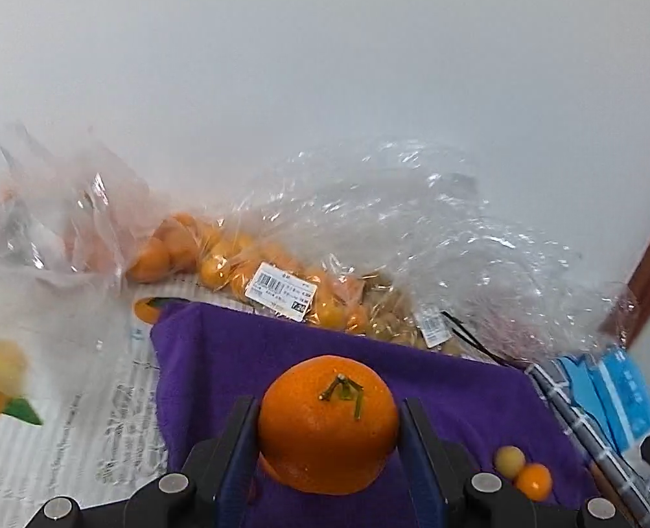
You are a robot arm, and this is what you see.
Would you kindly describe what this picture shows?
A gripper holds an orange citrus fruit over a cloth, with clear plastic bags of fruit lying behind it against a pale wall.
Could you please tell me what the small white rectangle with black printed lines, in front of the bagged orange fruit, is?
A barcode label
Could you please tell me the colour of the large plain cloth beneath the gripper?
The cloth is purple.
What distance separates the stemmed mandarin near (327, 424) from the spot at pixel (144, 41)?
approx. 395 millimeters
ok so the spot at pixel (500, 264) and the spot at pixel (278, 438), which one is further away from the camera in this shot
the spot at pixel (500, 264)
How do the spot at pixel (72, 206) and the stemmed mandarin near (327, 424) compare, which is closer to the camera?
the stemmed mandarin near (327, 424)
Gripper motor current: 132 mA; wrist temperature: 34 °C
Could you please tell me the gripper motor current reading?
The gripper motor current is 132 mA.
